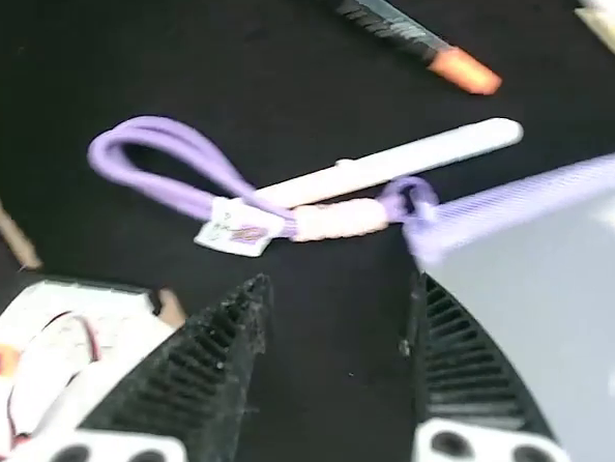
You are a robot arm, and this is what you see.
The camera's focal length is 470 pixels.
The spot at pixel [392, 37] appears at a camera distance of 0.20 m.
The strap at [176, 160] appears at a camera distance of 0.21 m.
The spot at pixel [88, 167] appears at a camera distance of 0.21 m.
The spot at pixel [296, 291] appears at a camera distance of 0.23 m.
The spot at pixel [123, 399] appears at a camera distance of 0.09 m.
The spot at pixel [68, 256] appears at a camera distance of 0.22 m.
